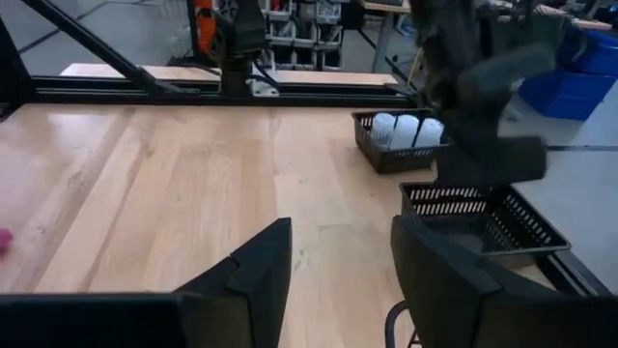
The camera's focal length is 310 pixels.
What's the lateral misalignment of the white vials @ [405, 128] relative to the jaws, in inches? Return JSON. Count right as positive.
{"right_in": 5.4}
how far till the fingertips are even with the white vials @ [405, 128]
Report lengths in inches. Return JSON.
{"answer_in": 15.4}
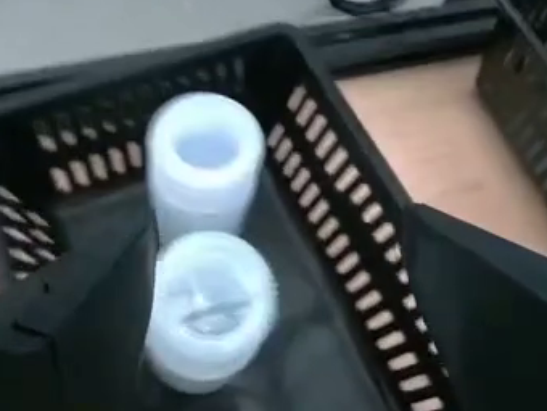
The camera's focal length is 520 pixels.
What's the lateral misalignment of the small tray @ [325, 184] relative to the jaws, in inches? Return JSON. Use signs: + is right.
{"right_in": 0.8}
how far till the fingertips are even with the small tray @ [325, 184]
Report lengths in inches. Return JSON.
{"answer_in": 2.5}
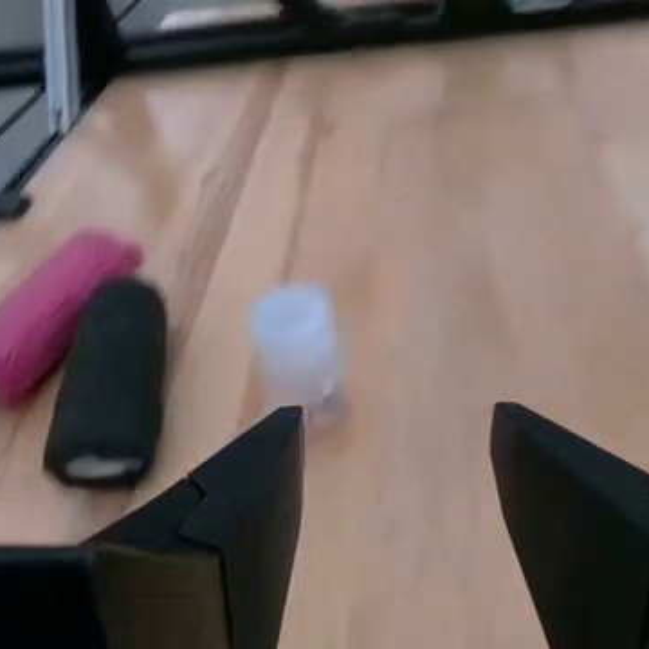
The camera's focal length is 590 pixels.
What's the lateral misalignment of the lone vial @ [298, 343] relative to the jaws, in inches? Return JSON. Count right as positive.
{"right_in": -1.0}
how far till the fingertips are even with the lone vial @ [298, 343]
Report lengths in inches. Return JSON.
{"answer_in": 4.2}
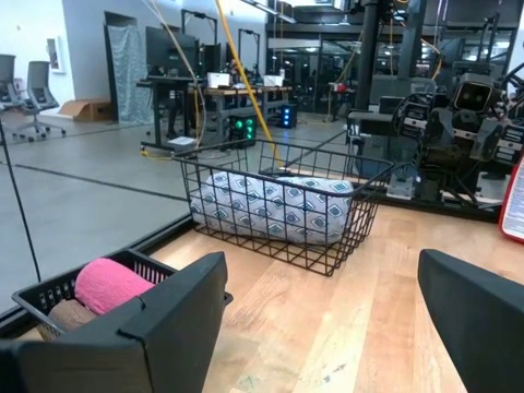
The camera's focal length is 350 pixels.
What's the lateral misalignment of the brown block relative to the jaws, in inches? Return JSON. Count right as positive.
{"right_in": -7.5}
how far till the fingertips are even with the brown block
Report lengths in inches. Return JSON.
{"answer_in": 5.5}
